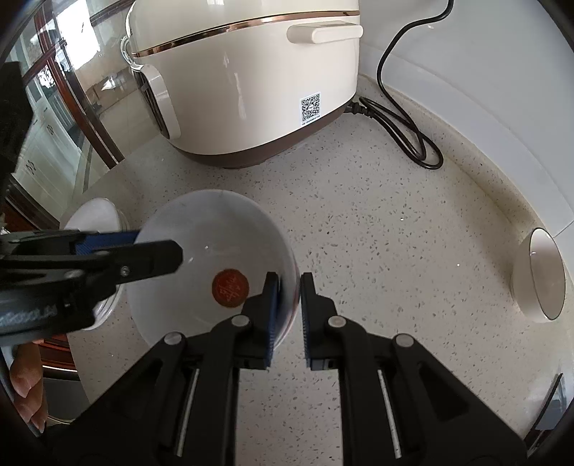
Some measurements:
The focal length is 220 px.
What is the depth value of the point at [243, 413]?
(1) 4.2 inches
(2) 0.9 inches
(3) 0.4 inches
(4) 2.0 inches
1

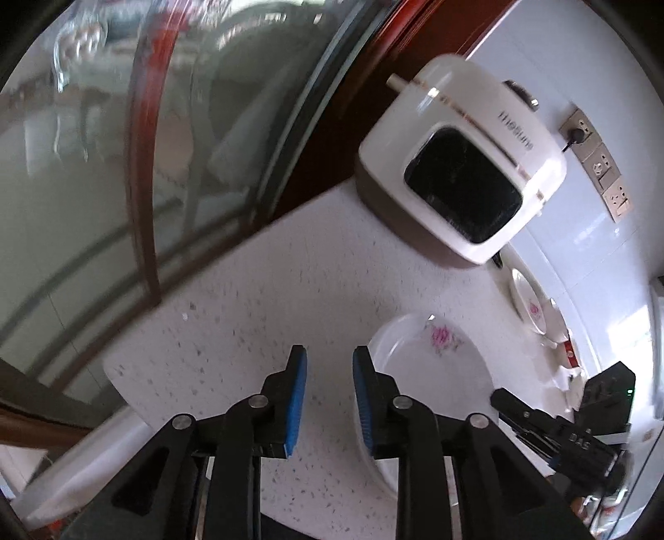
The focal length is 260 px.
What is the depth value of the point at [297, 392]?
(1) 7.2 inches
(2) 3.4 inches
2

